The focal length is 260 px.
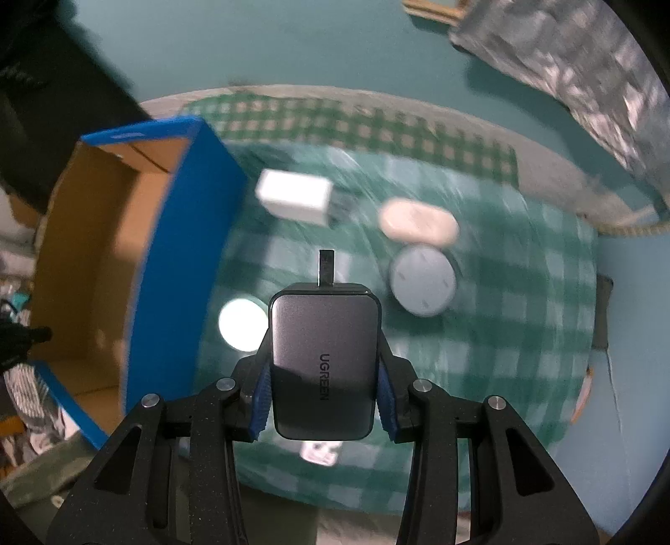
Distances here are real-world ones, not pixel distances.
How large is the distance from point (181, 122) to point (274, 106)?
2.075ft

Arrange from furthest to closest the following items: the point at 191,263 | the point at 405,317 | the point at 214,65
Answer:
1. the point at 214,65
2. the point at 405,317
3. the point at 191,263

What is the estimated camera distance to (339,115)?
62.2cm

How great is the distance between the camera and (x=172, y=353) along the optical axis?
0.19 m

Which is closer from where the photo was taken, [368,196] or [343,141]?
[368,196]

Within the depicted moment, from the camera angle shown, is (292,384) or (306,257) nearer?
(292,384)

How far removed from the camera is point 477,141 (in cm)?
57.9

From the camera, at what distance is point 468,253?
23.1 cm

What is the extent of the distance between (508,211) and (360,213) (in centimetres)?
17.0

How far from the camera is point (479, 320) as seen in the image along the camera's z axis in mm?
220

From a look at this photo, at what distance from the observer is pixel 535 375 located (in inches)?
7.86

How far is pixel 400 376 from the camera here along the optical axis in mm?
82

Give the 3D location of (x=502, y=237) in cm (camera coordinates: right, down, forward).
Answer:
(19.1, -3.6, 22.7)

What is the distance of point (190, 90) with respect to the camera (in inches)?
26.36

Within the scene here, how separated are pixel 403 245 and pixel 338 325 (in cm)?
17.0

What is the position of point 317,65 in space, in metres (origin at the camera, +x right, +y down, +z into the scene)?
(-0.018, -0.547, 0.527)

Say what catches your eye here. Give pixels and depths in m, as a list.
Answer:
- grey UGREEN charger [323,356]: 0.091 m
- grey round puck [422,279]: 0.206 m
- cream oval case [418,221]: 0.215 m
- white plug adapter [295,201]: 0.204 m
- bright white disc [243,324]: 0.179 m

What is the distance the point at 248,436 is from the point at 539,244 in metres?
0.32
